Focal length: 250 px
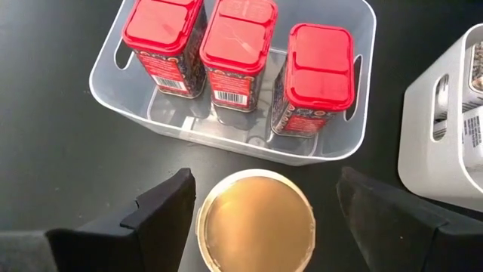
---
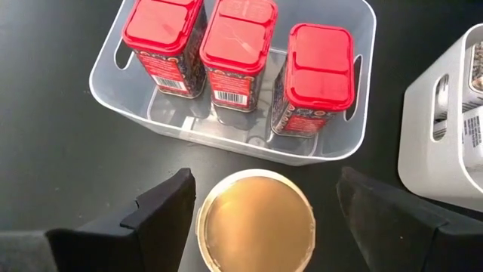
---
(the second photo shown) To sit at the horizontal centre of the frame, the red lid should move left.
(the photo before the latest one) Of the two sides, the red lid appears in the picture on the right.
